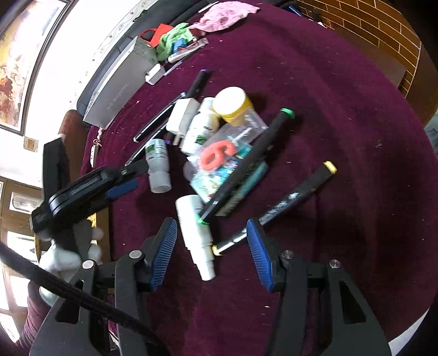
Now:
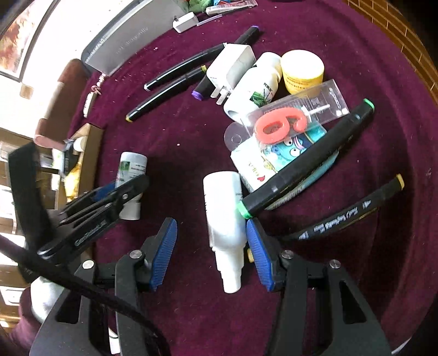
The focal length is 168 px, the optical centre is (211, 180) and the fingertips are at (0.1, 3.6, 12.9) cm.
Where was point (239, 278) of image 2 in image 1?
[212, 269]
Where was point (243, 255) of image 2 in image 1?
[211, 251]
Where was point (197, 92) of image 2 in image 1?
[168, 140]
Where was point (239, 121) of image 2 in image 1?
[190, 159]
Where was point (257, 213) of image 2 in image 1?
[213, 220]
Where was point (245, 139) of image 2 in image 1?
[197, 170]
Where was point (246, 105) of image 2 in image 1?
[193, 147]
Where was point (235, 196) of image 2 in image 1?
[195, 210]
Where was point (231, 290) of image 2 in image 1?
[207, 278]
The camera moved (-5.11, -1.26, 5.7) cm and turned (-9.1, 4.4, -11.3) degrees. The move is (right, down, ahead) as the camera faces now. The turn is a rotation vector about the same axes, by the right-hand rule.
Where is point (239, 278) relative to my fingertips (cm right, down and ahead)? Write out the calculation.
Match in image 1: (212, 269)
Lens distortion: too large to triangulate
Depth by eye: about 11.7 cm
Right of the camera: about 2.2 cm
Down from the camera: about 7.9 cm
From the fingertips = (right, down, depth) - fingertips = (2.2, 7.9, 11.7) - (0.1, 3.6, 12.9) = (2.1, 4.3, -1.2) cm
Would the fingertips close on that exact spot? no
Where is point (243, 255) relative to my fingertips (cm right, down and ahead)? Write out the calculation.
Match in image 1: (211, 251)
Lens distortion: small
Without the rotation = (211, 251) rotated by (9.1, -4.4, 11.3) degrees = (188, 219)
Shift in x = 188 - 243 = -55 px
Pixels from centre = 188 - 211 = -23 px
Depth = (focal length * move right - pixels from centre * move ahead) / shift = (168 * (-5.11) - (-23) * 5.7) / (-55) = (-858.48 - (-131.1)) / (-55) = -727.38 / (-55) = 13.2 cm
Right of the camera: about 2.7 cm
Down from the camera: about 6.5 cm
From the fingertips = (right, down, depth) - fingertips = (2.7, 6.5, 13.2) - (0.1, 3.6, 12.9) = (2.6, 2.9, 0.3) cm
Would the fingertips close on that exact spot? no
